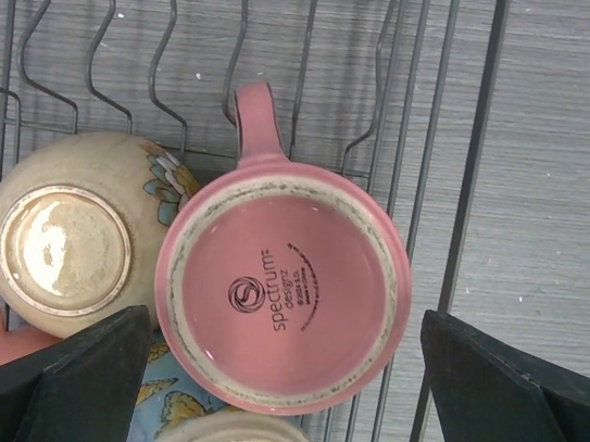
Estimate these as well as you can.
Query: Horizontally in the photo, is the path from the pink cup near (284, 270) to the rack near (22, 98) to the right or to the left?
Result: Left.
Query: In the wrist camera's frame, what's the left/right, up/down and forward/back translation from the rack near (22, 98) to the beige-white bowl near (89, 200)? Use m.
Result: Right: 0.074 m, then down: 0.071 m, then back: 0.077 m.
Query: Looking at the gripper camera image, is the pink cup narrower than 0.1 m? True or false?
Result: True.
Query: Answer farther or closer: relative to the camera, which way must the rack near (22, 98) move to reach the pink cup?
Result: Closer.
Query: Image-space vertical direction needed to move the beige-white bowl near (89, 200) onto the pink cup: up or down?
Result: Down.
